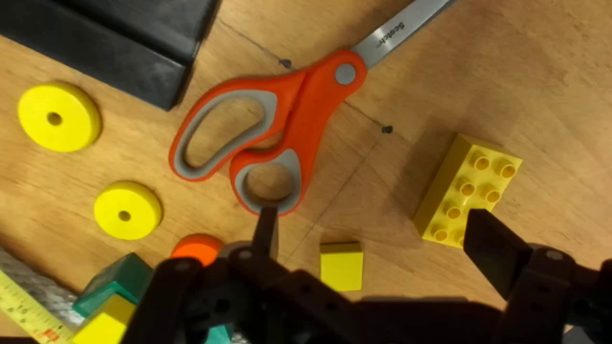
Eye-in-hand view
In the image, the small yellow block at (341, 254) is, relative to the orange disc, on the right.
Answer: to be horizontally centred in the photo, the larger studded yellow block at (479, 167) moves left.
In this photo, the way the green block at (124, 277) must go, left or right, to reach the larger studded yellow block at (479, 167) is right.
